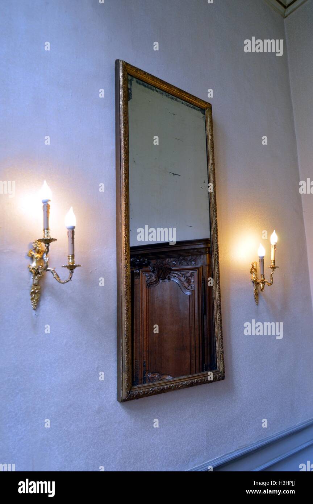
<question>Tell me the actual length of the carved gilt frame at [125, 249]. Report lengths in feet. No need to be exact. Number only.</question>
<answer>4</answer>
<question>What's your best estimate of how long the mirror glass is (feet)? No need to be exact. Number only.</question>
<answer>4</answer>
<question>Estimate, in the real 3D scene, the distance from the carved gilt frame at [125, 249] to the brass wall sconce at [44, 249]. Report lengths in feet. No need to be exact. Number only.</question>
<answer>1</answer>
